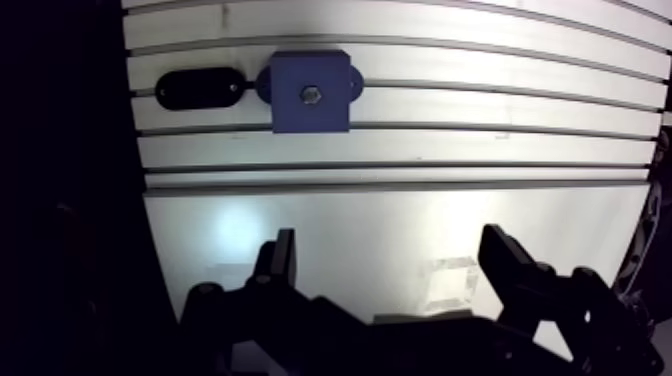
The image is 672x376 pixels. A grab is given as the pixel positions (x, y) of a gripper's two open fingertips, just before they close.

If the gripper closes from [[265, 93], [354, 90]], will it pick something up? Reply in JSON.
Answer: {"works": true}

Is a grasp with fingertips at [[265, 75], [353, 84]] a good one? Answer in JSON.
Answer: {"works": true}

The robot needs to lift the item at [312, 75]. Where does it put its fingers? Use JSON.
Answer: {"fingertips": [[265, 89], [354, 89]]}

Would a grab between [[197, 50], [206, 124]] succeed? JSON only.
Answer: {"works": true}

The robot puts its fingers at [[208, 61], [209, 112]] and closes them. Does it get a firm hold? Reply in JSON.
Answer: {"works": true}

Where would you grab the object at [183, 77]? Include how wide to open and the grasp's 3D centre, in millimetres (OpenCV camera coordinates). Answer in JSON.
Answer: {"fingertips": [[198, 59], [201, 115]], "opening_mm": 65, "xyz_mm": [-137, -118, 407]}

